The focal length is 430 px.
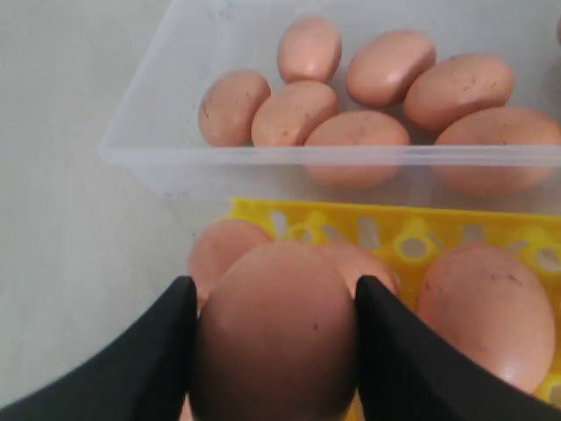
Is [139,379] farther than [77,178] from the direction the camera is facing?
No

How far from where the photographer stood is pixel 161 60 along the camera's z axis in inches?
11.40

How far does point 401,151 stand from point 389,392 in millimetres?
119

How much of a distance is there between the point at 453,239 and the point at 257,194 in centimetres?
11.1

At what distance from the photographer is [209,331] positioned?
96mm

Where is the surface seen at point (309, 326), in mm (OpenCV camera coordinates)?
(7, 29, 92)

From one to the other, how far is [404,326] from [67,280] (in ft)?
0.80

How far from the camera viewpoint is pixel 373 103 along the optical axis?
25.5 centimetres

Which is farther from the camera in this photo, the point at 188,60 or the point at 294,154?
the point at 188,60

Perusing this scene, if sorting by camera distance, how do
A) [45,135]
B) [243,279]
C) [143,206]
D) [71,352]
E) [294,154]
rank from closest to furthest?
1. [243,279]
2. [294,154]
3. [71,352]
4. [143,206]
5. [45,135]

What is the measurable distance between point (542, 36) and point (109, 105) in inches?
12.97

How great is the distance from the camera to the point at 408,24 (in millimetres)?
327

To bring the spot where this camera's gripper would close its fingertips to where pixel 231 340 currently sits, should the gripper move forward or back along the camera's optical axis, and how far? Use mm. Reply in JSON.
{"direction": "back", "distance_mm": 29}

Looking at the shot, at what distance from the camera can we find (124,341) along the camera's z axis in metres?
0.08

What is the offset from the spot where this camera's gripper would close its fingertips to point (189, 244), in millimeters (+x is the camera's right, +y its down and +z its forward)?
(-54, 0, 144)

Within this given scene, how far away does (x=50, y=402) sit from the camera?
62 mm

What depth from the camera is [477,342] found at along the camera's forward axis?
0.13 m

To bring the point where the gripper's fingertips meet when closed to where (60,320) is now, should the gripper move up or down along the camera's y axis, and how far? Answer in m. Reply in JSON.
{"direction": "down", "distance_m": 0.043}

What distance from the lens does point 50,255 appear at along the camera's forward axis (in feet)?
0.95

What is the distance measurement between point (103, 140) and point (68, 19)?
1.060 ft

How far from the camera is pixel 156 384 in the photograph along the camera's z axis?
0.252 feet

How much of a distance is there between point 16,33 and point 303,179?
458 millimetres

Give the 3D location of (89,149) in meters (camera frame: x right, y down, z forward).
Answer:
(-0.149, -0.034, 0.343)

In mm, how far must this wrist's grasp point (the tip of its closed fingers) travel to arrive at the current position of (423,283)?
67

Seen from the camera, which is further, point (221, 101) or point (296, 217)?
point (221, 101)

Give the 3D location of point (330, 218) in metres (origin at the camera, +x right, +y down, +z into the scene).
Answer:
(0.025, 0.013, 0.215)

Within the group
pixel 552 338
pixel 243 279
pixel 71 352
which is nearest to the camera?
pixel 243 279
